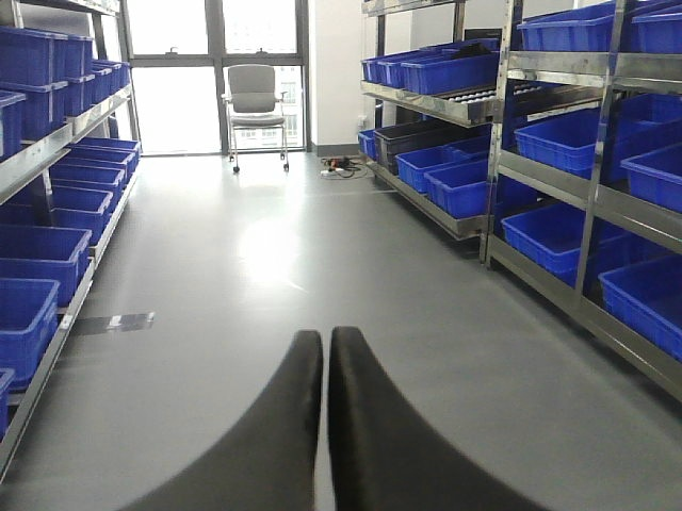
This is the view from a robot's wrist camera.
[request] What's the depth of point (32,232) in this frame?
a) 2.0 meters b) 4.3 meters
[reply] a
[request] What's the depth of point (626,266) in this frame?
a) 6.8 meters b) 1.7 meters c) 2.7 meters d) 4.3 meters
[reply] b
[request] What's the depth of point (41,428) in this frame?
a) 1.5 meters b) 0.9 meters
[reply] a
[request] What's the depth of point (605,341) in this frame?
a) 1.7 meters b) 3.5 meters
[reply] a
